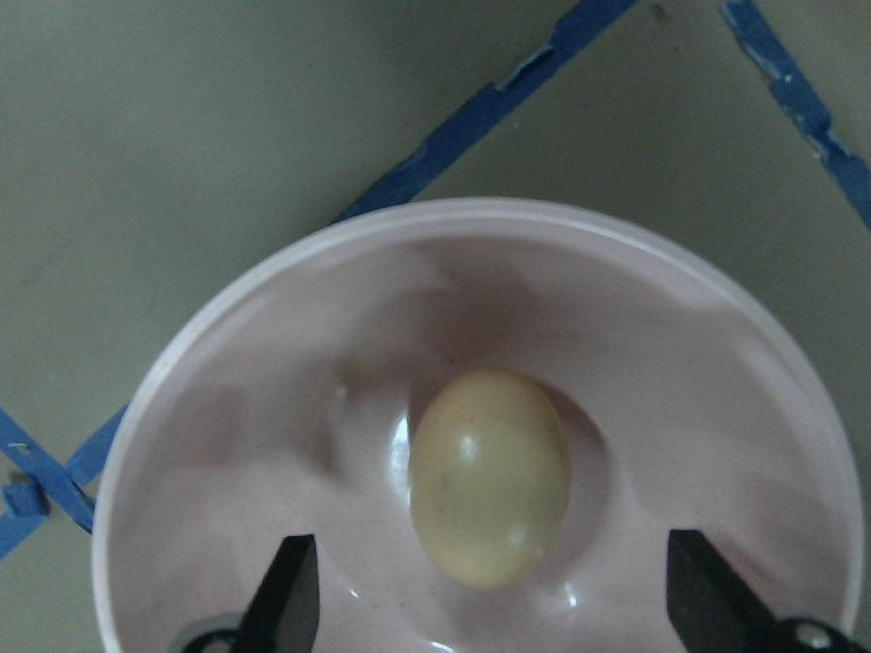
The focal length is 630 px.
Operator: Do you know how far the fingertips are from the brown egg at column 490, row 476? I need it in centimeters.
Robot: ~2.6 cm
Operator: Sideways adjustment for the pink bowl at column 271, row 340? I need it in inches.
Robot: left: 1.9 in
